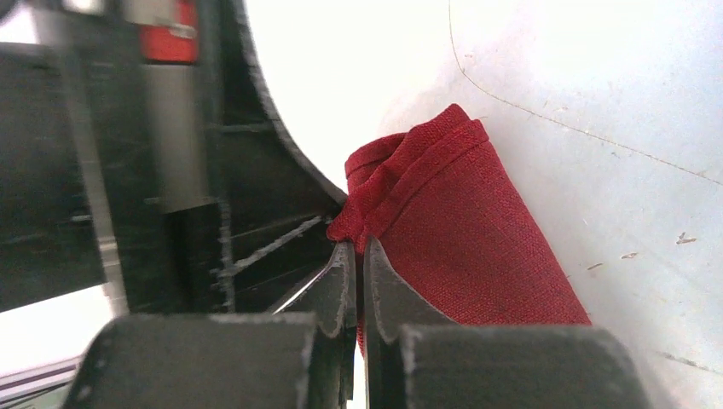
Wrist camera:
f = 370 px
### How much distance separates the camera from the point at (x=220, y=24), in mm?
73 mm

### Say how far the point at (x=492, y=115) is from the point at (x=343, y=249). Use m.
0.084 m

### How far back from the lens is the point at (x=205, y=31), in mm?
67 mm

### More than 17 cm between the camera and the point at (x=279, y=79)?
Yes

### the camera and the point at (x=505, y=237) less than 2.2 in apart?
No

